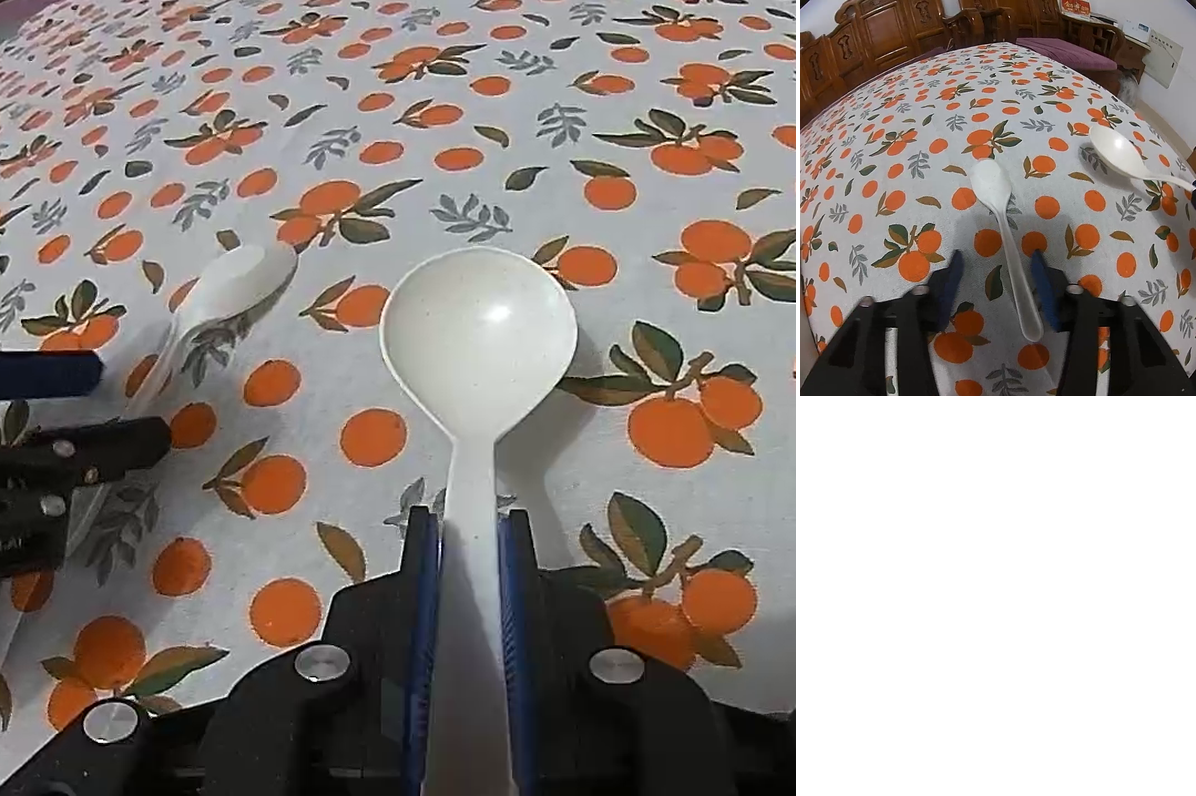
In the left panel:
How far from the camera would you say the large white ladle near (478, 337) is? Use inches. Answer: 7.6 inches
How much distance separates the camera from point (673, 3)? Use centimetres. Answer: 36.2 centimetres
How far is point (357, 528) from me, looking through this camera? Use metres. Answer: 0.199 metres
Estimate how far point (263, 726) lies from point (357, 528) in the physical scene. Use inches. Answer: 5.0 inches
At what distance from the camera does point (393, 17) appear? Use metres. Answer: 0.408 metres
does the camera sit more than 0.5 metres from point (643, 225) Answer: no
